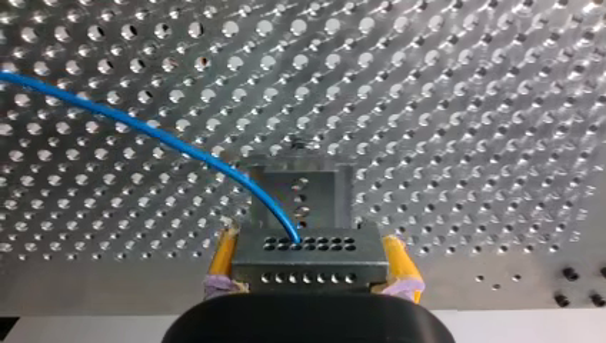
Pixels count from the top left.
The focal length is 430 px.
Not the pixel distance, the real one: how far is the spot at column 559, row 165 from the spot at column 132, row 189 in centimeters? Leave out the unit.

29.8

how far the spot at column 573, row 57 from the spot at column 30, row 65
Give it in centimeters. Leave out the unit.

32.5

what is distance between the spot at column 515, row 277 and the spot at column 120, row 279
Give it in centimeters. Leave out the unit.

31.7

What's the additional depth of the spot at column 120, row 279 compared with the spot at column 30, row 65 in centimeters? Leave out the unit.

8.1

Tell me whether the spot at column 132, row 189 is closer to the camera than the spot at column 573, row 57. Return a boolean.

False

